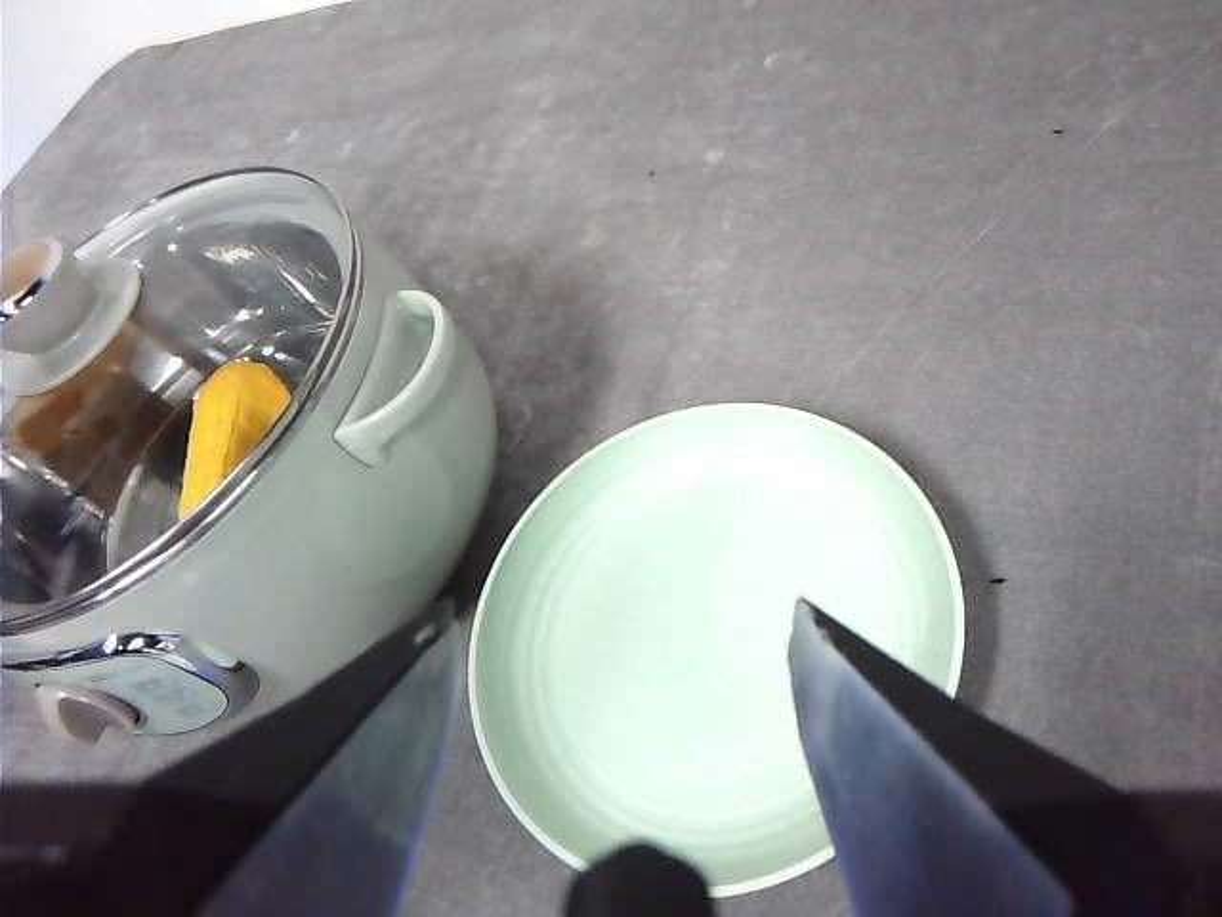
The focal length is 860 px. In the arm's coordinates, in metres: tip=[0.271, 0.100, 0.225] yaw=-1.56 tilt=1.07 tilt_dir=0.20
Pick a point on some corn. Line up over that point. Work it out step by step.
Corn: at (231, 432)
Going straight down, the gripper lands at: (823, 905)
Error right in the picture ≈ -0.237 m
Error up in the picture ≈ 0.198 m
Picture right, in the arm's axes = (cos(yaw), sin(yaw)) = (cos(-1.56), sin(-1.56)) = (0.011, -1.000)
Picture up, in the arm's axes = (-sin(yaw), cos(yaw)) = (1.000, 0.011)
Move = error right × picture right + error up × picture up = -0.237 × (0.011, -1.000) + 0.198 × (1.000, 0.011) = (0.195, 0.239) m
Goal = tip + move = (0.271, 0.100) + (0.195, 0.239) = (0.466, 0.339) m
Length of the move = √(0.195² + 0.239²) = 0.308 m
Lined up already (within 0.02 m)? 0.308 ≥ 0.02, so no
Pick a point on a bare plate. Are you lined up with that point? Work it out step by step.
Bare plate: at (718, 639)
Going straight down, the gripper lands at: (823, 905)
Error right in the picture ≈ -0.028 m
Error up in the picture ≈ 0.096 m
Picture right, in the arm's axes = (cos(yaw), sin(yaw)) = (cos(-1.56), sin(-1.56)) = (0.011, -1.000)
Picture up, in the arm's axes = (-sin(yaw), cos(yaw)) = (1.000, 0.011)
Move = error right × picture right + error up × picture up = -0.028 × (0.011, -1.000) + 0.096 × (1.000, 0.011) = (0.096, 0.029) m
Goal = tip + move = (0.271, 0.100) + (0.096, 0.029) = (0.367, 0.129) m
Length of the move = √(0.096² + 0.029²) = 0.100 m
Lined up (within 0.02 m)? 0.100 ≥ 0.02, so no
